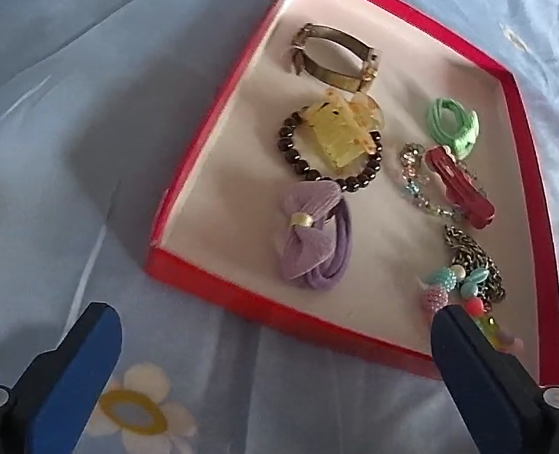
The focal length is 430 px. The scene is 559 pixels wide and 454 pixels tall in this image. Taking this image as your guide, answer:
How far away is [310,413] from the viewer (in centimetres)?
15.9

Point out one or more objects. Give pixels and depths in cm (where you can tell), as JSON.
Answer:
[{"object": "purple bow tie", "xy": [314, 240]}, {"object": "red box", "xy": [198, 148], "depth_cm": 17.6}, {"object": "dark bead bracelet", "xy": [313, 174]}, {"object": "flowered blue bedspread", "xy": [17, 13], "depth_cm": 20.6}, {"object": "red clip", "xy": [460, 185], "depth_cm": 24.2}]

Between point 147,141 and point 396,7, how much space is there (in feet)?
0.819

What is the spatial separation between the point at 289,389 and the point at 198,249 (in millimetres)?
68

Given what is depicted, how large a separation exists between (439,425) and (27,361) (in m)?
0.170

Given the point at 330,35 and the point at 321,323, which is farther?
the point at 330,35

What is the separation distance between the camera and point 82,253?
0.153 metres

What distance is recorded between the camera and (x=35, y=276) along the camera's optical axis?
140 millimetres

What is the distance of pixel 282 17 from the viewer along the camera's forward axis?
279 millimetres

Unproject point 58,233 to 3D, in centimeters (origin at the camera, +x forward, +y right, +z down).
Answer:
(15.1, -8.5, 0.4)

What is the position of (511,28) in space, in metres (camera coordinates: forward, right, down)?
(0.433, 0.287, -0.238)

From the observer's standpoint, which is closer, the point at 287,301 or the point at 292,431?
the point at 292,431

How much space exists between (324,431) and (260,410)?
0.090 feet

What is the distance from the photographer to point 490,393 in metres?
0.076

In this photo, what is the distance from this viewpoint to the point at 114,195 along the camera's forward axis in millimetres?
169

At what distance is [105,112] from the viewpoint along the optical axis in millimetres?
181

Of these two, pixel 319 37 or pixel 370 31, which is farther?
pixel 370 31

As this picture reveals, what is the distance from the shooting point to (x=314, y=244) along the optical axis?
18.0 cm
